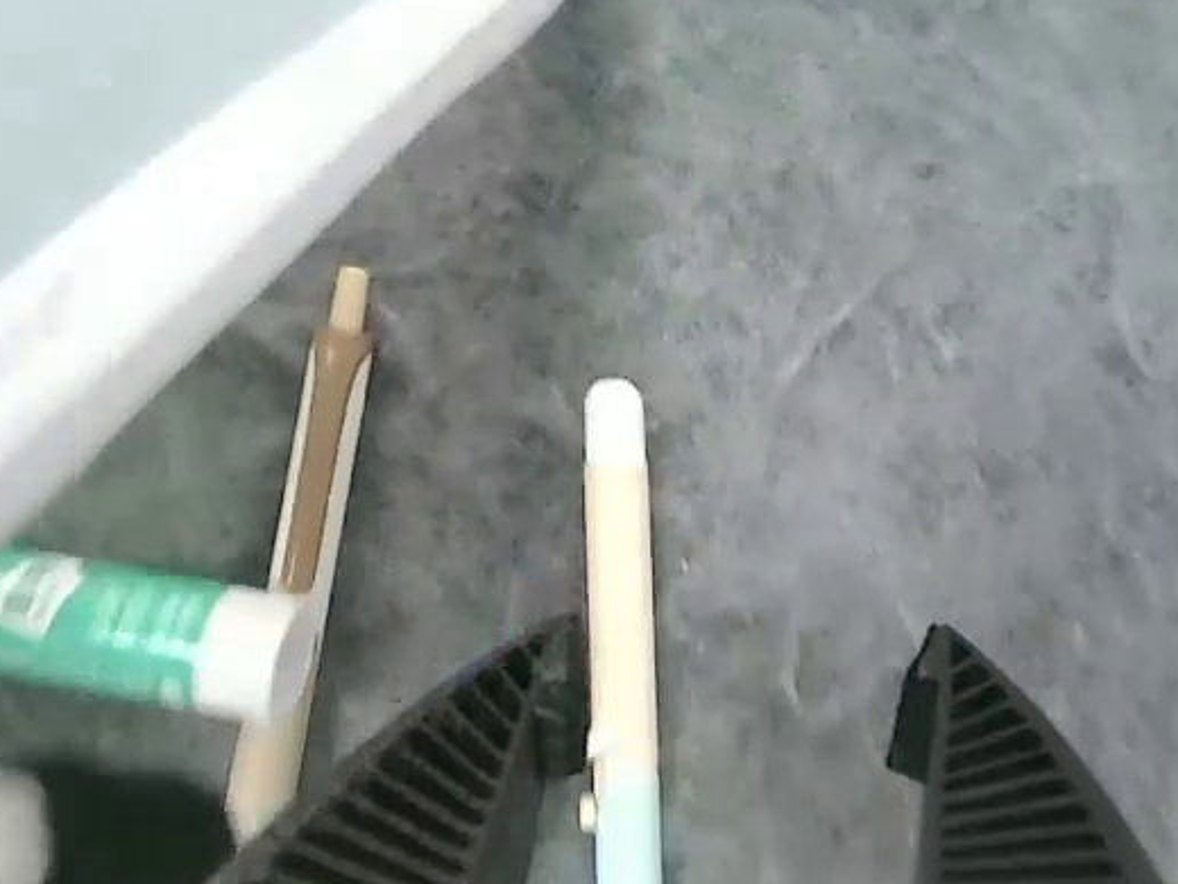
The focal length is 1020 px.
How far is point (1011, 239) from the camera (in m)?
0.232
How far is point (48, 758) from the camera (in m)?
0.179
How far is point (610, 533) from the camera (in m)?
0.192
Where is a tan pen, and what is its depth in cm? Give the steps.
Location: (263, 774)
Endpoints: (274, 550), (334, 561)
Apparent size = sqrt((334 - 274)^2 + (561 - 550)^2) = 61 px
True size ≈ 1.0 cm
Depth = focal length * true size / apparent size = 1020 * 1.0 / 61 = 16.7 cm
